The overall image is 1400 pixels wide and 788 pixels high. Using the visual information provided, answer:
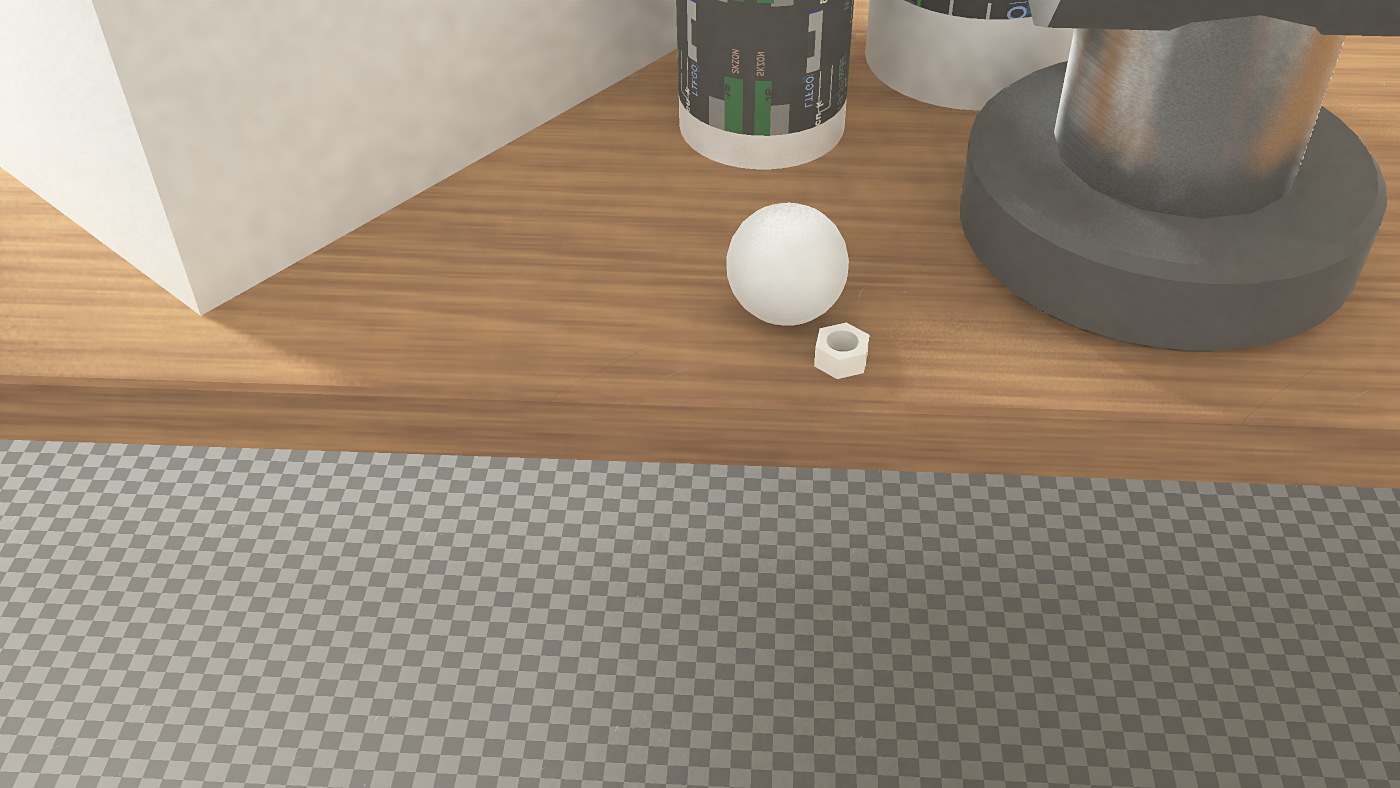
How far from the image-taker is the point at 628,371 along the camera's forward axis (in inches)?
16.89

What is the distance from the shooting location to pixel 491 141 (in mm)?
520

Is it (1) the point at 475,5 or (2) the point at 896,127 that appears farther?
(2) the point at 896,127

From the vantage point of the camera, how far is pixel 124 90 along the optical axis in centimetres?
39.3

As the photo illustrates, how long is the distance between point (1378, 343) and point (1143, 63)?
0.409 ft

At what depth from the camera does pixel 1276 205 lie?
1.416 feet

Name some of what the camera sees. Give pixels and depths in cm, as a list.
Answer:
- nut (843,342): 43.3 cm

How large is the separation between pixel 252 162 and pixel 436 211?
75 mm

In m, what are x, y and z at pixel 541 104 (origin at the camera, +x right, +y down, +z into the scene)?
(-0.063, -0.115, 0.532)

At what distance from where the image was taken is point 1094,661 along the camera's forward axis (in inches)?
47.60

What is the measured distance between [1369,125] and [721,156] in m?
0.258

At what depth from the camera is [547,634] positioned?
48.71 inches

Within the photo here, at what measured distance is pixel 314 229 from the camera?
1.549 ft

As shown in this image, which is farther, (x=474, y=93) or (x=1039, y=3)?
(x=474, y=93)

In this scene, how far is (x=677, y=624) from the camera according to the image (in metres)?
1.244

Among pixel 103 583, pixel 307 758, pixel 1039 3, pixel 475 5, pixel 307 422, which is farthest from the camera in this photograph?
pixel 103 583

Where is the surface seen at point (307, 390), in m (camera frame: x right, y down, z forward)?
(-0.125, -0.001, 0.426)

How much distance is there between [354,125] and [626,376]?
136 millimetres
